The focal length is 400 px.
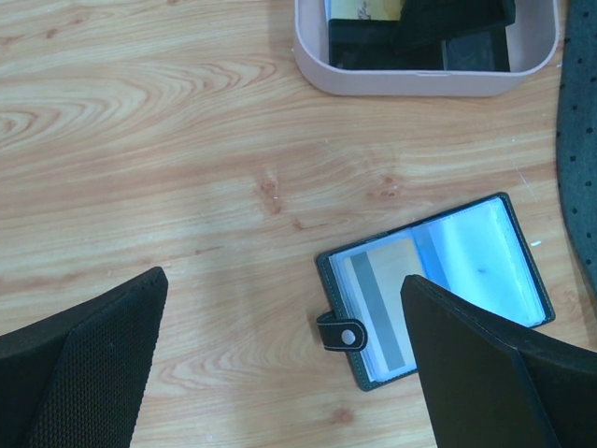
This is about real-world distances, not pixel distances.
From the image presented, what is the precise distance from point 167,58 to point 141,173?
93 mm

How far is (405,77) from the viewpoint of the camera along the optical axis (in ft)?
0.954

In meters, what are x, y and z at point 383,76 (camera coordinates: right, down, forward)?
(0.060, -0.105, 0.290)

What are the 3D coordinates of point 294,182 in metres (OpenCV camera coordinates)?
(-0.003, -0.031, 0.307)

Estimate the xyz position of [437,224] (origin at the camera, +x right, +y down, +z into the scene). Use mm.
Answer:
(100, 1, 294)

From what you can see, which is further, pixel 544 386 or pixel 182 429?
pixel 182 429

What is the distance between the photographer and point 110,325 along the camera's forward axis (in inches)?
4.00

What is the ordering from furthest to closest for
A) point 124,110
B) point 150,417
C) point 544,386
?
point 124,110, point 150,417, point 544,386

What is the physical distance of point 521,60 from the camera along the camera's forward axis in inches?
12.63

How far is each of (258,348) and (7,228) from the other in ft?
0.666

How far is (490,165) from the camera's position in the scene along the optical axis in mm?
322

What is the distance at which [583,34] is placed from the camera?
1.090ft

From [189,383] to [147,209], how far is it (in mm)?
130

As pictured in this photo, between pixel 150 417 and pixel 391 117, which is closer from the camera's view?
pixel 150 417

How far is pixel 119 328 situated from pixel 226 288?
18.8cm

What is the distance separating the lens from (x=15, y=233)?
0.285 m

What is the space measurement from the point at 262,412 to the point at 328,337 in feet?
0.245

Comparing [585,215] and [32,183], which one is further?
[585,215]

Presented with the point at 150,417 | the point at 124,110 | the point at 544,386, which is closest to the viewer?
the point at 544,386

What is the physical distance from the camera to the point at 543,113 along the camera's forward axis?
33.2 centimetres

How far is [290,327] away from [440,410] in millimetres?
188

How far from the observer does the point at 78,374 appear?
86 mm

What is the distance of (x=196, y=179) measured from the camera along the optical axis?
30.1 centimetres
